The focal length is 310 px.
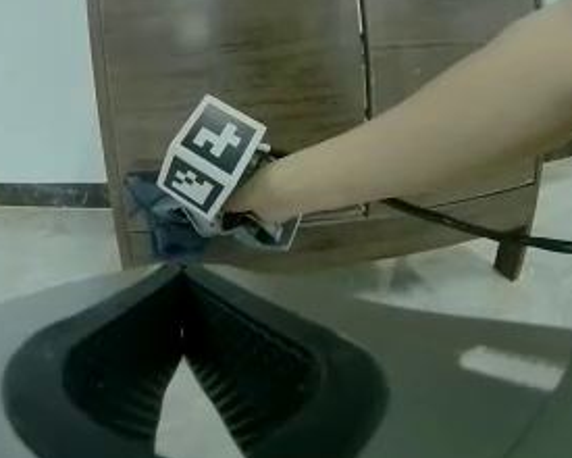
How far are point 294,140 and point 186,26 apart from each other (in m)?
0.218

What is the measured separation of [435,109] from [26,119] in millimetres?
1106

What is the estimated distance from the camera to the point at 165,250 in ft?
1.267

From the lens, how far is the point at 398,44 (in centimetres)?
41.2

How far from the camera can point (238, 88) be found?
0.384 metres

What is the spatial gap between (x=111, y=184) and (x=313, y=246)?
1.050ft

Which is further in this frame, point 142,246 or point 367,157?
point 142,246

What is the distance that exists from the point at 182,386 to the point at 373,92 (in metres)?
0.509

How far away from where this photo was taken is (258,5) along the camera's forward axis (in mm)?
340

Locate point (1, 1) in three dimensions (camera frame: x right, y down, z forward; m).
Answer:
(-0.879, -0.678, 0.524)

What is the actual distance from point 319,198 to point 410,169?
0.264ft

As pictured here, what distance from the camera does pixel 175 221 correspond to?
38.9cm

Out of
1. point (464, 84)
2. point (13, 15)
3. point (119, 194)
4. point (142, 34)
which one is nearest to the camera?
point (464, 84)

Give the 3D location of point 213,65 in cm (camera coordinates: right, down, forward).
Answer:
(-8.6, -20.9, 36.1)

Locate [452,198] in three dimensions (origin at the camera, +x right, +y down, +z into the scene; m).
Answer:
(0.278, -0.036, 0.542)

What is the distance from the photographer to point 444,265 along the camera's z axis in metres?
0.774

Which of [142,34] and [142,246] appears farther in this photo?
[142,246]

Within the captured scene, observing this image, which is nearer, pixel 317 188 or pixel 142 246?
pixel 317 188

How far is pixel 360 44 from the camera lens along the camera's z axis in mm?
399

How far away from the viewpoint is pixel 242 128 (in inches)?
10.44

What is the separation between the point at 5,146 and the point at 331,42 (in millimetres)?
1087

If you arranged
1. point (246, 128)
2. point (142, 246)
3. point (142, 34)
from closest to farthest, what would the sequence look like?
point (246, 128) → point (142, 34) → point (142, 246)

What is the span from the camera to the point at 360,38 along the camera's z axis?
1.298 feet
